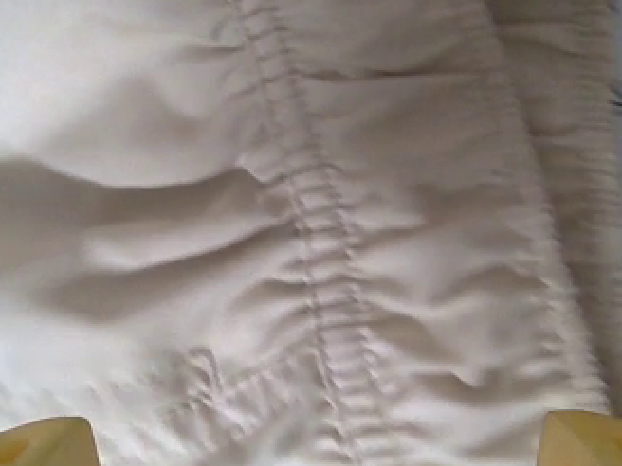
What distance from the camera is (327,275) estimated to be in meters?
0.14

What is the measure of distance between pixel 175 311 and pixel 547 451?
0.245 feet

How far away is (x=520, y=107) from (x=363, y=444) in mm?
68

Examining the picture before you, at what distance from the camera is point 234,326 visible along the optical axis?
0.14 metres

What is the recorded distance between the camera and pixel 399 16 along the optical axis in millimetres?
133

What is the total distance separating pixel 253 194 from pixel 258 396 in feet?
0.13

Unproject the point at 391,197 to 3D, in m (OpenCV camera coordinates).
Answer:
(0.015, -0.007, 0.139)

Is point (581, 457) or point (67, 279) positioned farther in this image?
point (67, 279)

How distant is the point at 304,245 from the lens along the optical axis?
0.14 metres

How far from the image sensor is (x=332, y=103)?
14.0 centimetres

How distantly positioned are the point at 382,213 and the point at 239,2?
0.162 ft

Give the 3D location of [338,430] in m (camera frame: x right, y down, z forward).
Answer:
(0.005, 0.036, 0.138)

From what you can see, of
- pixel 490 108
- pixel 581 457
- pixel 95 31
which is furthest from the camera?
pixel 95 31

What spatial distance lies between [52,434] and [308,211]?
0.227 ft

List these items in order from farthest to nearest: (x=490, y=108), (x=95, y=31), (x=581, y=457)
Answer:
(x=95, y=31) → (x=490, y=108) → (x=581, y=457)

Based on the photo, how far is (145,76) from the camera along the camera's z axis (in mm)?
152

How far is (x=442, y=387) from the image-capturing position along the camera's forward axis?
0.14 metres

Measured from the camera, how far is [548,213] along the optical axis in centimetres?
13.1

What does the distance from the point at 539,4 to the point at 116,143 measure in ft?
0.29

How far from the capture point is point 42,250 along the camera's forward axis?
15.1 cm

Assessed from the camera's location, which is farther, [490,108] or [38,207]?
[38,207]

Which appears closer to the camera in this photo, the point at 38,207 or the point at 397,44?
the point at 397,44

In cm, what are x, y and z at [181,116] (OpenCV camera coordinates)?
(-2.7, -2.4, 15.2)
